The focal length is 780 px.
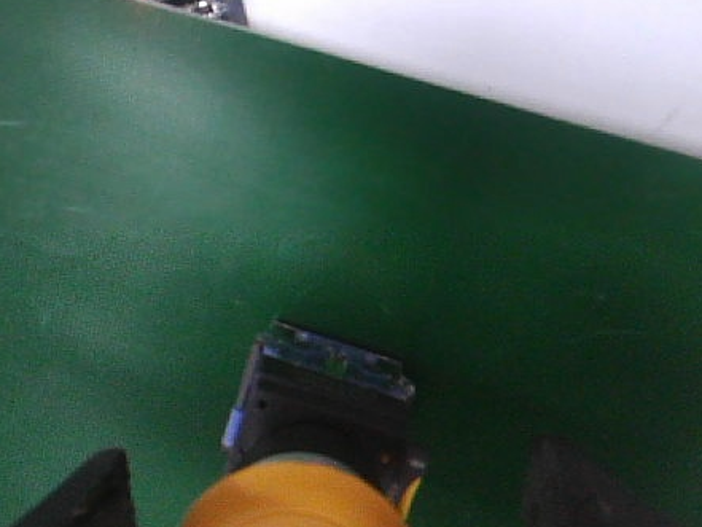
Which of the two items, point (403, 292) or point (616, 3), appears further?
point (616, 3)

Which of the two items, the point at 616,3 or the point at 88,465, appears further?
the point at 616,3

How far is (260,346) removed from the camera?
17.3 centimetres

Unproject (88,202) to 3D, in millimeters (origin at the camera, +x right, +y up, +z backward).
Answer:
(-60, 14, -178)

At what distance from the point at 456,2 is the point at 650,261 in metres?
0.098

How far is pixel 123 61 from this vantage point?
0.170m

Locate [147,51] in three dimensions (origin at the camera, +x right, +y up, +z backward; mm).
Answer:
(-44, 46, -170)

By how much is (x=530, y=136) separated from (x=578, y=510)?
97mm

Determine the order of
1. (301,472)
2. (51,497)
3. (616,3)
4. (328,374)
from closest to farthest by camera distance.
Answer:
(51,497), (301,472), (328,374), (616,3)

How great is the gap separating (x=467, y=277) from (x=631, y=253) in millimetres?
36

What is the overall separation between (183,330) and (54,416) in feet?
0.131

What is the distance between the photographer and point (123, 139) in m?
0.174

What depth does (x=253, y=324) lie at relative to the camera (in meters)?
0.183

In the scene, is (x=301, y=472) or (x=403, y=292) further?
(x=403, y=292)

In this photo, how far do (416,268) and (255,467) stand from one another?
2.89 inches

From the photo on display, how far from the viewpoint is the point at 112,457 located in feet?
0.348

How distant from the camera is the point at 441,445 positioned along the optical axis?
0.621ft

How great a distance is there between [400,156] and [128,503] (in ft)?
0.320

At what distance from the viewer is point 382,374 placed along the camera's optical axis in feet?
0.592

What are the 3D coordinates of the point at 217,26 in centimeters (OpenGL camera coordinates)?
(-2.8, 5.0, -16.8)

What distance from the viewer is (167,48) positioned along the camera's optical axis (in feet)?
0.556

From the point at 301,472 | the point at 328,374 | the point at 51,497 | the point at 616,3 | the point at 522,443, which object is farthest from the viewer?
the point at 616,3

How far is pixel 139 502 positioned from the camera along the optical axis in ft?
0.637
